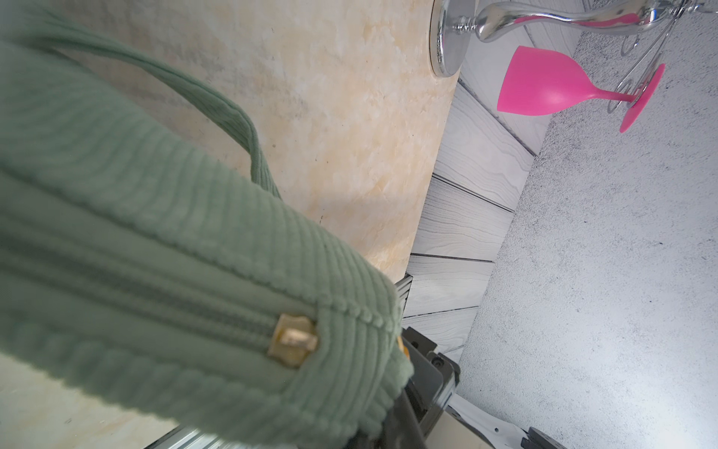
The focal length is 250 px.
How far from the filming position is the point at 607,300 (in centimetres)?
59.5

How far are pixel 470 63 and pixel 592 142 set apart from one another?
0.33 m

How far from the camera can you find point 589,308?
24.61 inches

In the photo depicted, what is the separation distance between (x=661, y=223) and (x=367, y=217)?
0.62 meters

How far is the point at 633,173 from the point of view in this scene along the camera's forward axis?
0.55m

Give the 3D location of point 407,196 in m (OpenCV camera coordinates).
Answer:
(0.093, -0.081, 0.567)

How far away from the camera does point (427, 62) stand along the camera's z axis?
0.44 meters

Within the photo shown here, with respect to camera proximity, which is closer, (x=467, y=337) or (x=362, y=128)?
(x=362, y=128)

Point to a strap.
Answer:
(217,105)

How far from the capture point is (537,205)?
668mm

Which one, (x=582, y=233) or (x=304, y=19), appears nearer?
(x=304, y=19)

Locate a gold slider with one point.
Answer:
[294,340]

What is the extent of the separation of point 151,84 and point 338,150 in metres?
0.20

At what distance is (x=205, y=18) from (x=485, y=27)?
0.42 meters

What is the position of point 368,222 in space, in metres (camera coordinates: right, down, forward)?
(0.004, -0.022, 0.459)

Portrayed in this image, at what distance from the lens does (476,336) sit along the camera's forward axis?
824 millimetres

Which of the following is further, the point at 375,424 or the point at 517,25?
the point at 517,25

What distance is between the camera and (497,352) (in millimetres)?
794

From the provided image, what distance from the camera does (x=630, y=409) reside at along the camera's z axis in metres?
0.58
